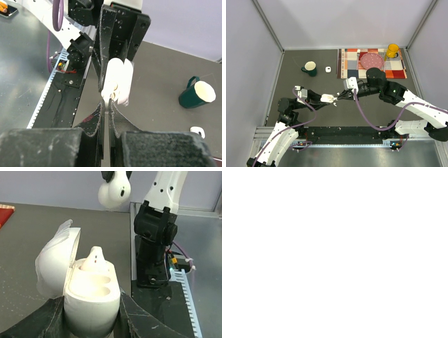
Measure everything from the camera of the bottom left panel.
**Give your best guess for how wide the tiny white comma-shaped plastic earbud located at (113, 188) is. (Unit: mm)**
roughly 21 mm

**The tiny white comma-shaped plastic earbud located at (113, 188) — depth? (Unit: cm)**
roughly 13.9 cm

